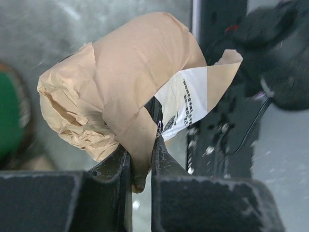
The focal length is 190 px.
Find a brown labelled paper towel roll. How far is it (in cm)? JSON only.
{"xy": [121, 92], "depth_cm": 11.3}
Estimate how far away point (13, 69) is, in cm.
20.0
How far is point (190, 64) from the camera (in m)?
0.147
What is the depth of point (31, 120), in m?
0.207
